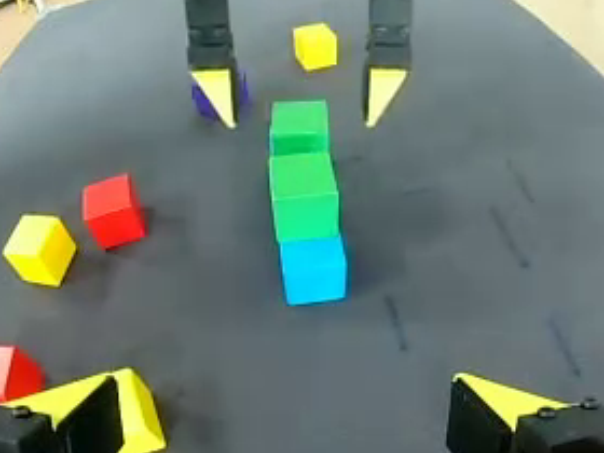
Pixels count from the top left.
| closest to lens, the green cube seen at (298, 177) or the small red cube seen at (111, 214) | the green cube |
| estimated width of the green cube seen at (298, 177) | 2.9 centimeters |
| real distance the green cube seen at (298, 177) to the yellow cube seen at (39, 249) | 15.2 centimeters |
